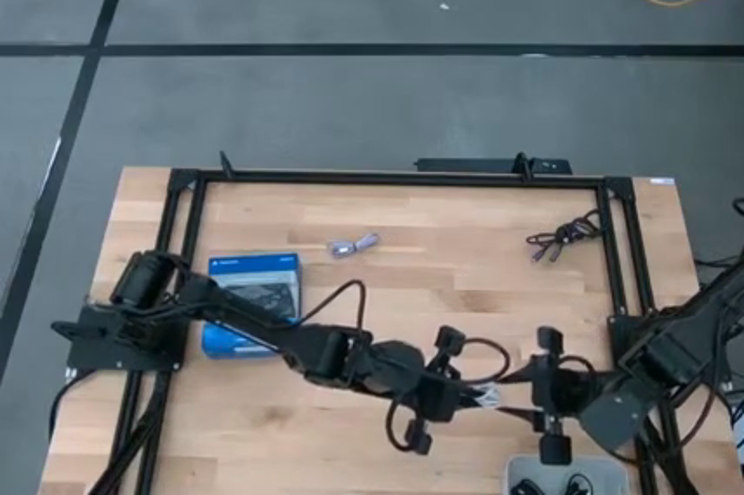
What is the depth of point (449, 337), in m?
0.760
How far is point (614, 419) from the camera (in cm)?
61.9
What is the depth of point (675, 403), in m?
0.640
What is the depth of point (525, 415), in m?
0.758
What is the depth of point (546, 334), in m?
0.759
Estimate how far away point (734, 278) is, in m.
0.665
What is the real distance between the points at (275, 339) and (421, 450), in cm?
25.7
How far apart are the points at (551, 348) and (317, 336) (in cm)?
31.8
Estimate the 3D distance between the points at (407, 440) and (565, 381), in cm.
24.0
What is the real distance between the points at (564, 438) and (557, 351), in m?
0.114
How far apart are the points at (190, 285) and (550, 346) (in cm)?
47.5
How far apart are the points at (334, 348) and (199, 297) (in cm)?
18.2
